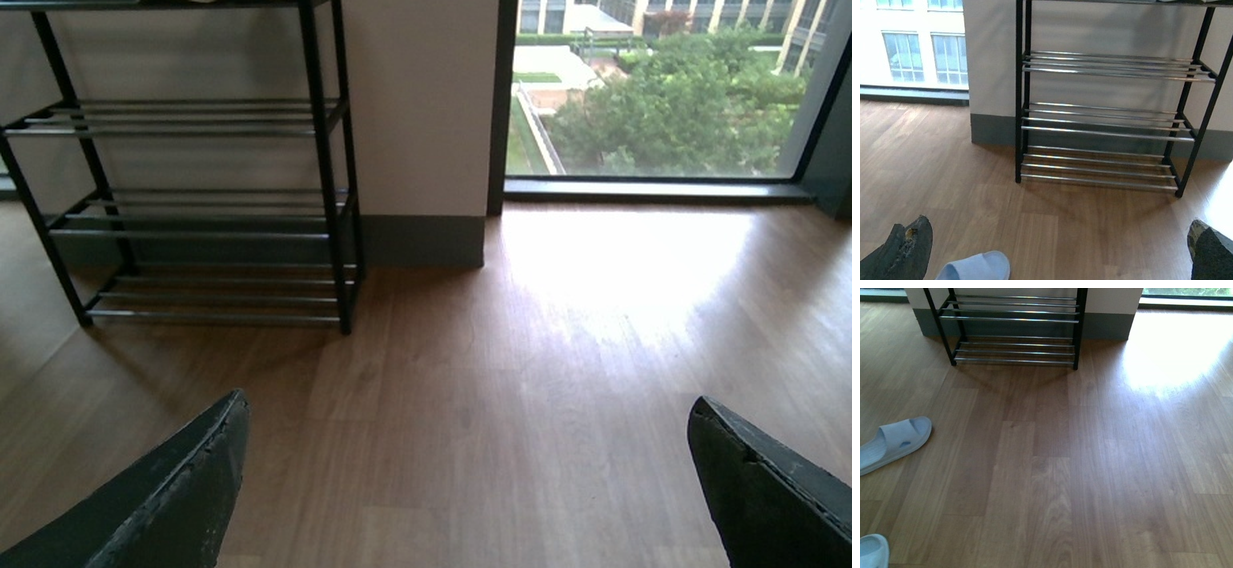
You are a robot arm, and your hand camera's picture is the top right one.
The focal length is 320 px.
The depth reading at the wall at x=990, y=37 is 100.4 centimeters.
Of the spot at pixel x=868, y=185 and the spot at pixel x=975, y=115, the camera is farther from the spot at pixel x=975, y=115.
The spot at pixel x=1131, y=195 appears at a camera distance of 91.6 centimeters.
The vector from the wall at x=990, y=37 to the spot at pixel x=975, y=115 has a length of 28.0 centimeters.
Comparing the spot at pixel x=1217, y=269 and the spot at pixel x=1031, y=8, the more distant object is the spot at pixel x=1031, y=8.
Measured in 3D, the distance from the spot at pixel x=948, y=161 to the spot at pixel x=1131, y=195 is 58.3 centimeters.
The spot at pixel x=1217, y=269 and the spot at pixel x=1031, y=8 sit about 95.6 centimeters from each other.
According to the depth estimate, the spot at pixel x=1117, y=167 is 105.4 centimeters from the camera.
